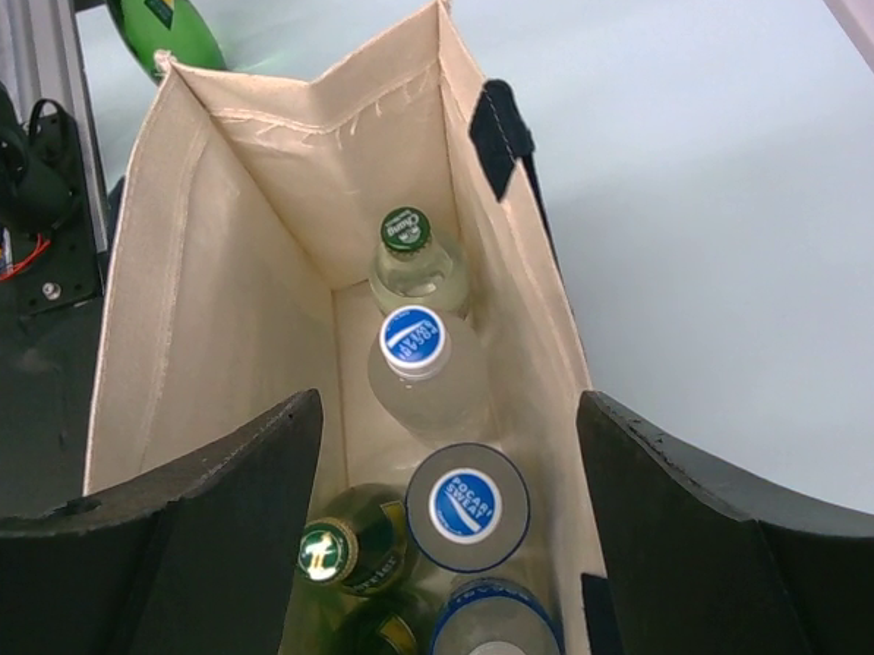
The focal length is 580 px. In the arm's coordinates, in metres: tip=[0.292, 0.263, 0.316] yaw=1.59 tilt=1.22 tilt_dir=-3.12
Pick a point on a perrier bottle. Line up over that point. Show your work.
Perrier bottle: at (356, 548)
Going straight down, the gripper lands at: (459, 461)
Error right in the image ≈ -0.047 m
Error up in the image ≈ -0.039 m
Image right, in the arm's axes = (cos(yaw), sin(yaw)) = (cos(1.59), sin(1.59)) = (-0.019, 1.000)
Image up, in the arm's axes = (-sin(yaw), cos(yaw)) = (-1.000, -0.019)
Move = error right * image right + error up * image up = -0.047 * (-0.019, 1.000) + (-0.039) * (-1.000, -0.019) = (0.040, -0.046) m
New position = tip + move = (0.292, 0.263) + (0.040, -0.046) = (0.332, 0.217) m
Distance to move = sqrt(0.040^2 + (-0.046)^2) = 0.061 m
Lined up to begin with (within 0.02 m)? 0.061 >= 0.02, so no
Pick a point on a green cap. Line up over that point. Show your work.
Green cap: at (406, 226)
Going straight down, the gripper lands at: (459, 461)
Error right in the image ≈ -0.028 m
Error up in the image ≈ 0.126 m
Image right, in the arm's axes = (cos(yaw), sin(yaw)) = (cos(1.59), sin(1.59)) = (-0.019, 1.000)
Image up, in the arm's axes = (-sin(yaw), cos(yaw)) = (-1.000, -0.019)
Move = error right * image right + error up * image up = -0.028 * (-0.019, 1.000) + 0.126 * (-1.000, -0.019) = (-0.125, -0.030) m
New position = tip + move = (0.292, 0.263) + (-0.125, -0.030) = (0.167, 0.233) m
Distance to move = sqrt((-0.125)^2 + (-0.030)^2) = 0.129 m
Lined up to begin with (within 0.02 m)? 0.129 >= 0.02, so no
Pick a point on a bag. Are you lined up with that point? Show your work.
Bag: at (265, 179)
Going straight down, the gripper lands at: (459, 461)
Error right in the image ≈ -0.104 m
Error up in the image ≈ 0.152 m
Image right, in the arm's axes = (cos(yaw), sin(yaw)) = (cos(1.59), sin(1.59)) = (-0.019, 1.000)
Image up, in the arm's axes = (-sin(yaw), cos(yaw)) = (-1.000, -0.019)
Move = error right * image right + error up * image up = -0.104 * (-0.019, 1.000) + 0.152 * (-1.000, -0.019) = (-0.150, -0.107) m
New position = tip + move = (0.292, 0.263) + (-0.150, -0.107) = (0.142, 0.156) m
Distance to move = sqrt((-0.150)^2 + (-0.107)^2) = 0.184 m
Lined up (within 0.02 m)? 0.184 >= 0.02, so no
